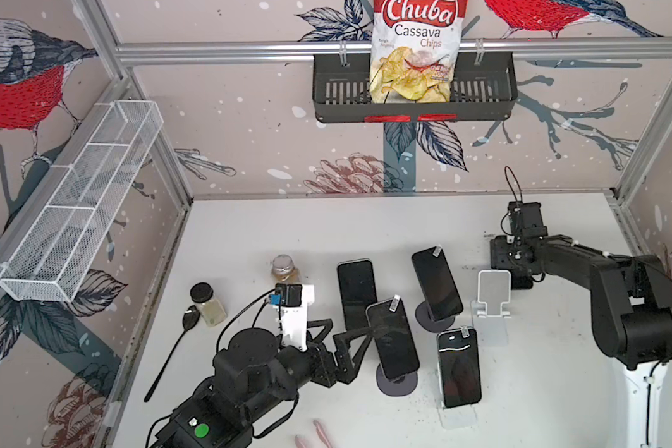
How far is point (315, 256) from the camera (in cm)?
109.7
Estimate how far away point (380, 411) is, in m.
0.878
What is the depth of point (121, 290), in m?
1.003
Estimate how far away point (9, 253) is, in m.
0.658
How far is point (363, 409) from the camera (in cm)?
87.7
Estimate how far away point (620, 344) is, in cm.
58.8
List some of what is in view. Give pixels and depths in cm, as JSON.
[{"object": "black wire basket", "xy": [484, 87], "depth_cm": 95.9}, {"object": "pink chopstick", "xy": [322, 441], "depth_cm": 82.3}, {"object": "aluminium back crossbar", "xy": [336, 50], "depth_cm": 92.2}, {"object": "white wire shelf", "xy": [78, 220], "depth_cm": 76.9}, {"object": "Chuba cassava chips bag", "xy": [417, 19], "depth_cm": 84.2}, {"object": "green-edged phone", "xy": [358, 287], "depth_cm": 89.7}]
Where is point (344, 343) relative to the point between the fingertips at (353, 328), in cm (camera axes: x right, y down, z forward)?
-0.7, -0.1, -10.1
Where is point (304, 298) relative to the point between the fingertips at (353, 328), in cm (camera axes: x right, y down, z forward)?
-6.4, -5.7, -7.6
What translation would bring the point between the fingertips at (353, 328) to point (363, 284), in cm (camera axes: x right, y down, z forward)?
0.8, -4.9, 18.3
